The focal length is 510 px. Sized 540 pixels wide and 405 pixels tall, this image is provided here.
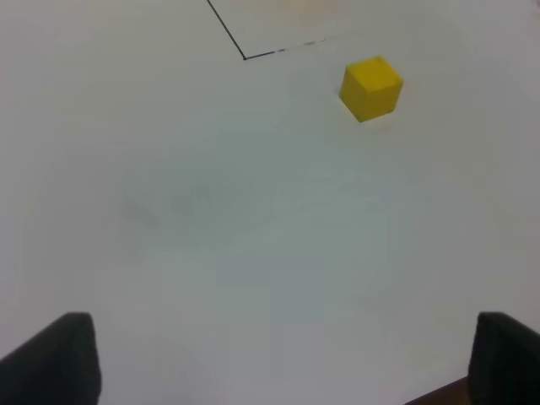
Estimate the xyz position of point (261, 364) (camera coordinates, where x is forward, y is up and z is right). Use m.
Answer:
(0.335, -0.103, -0.009)

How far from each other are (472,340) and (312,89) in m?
0.279

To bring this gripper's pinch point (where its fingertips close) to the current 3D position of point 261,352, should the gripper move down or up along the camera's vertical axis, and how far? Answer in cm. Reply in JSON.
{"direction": "down", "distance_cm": 6.7}

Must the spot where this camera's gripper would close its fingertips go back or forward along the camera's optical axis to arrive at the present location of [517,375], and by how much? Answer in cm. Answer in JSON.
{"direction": "back", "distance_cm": 2.2}

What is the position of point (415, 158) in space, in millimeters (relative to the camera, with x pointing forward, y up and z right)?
(456, 42, 125)

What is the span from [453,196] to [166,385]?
10.66 inches

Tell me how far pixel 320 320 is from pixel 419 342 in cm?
6.8

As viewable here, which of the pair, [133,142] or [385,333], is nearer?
[385,333]

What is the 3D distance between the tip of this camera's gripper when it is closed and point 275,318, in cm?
23.6

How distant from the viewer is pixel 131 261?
0.382 meters

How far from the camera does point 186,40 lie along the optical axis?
55.2 cm

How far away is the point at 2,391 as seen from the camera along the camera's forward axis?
0.086 m

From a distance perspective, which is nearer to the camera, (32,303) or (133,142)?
(32,303)

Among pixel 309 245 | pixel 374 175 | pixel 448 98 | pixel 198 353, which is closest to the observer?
pixel 198 353

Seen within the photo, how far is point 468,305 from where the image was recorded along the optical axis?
0.367 metres

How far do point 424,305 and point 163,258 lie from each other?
0.635 ft

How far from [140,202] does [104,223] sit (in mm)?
33

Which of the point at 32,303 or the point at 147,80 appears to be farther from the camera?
the point at 147,80

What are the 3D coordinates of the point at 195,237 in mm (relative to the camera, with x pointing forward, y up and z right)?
(397, -25, -62)

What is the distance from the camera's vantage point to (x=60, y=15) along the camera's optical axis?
57.5 cm

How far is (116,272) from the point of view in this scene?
0.376 meters

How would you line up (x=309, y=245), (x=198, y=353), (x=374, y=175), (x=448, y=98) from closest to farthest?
1. (x=198, y=353)
2. (x=309, y=245)
3. (x=374, y=175)
4. (x=448, y=98)

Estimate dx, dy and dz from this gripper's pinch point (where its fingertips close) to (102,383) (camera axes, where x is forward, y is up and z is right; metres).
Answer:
(0.197, -0.080, -0.110)

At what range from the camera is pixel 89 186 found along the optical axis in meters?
0.427

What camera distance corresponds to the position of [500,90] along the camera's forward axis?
512 mm

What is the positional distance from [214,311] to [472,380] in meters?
0.253

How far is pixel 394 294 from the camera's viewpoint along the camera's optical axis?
14.60 inches
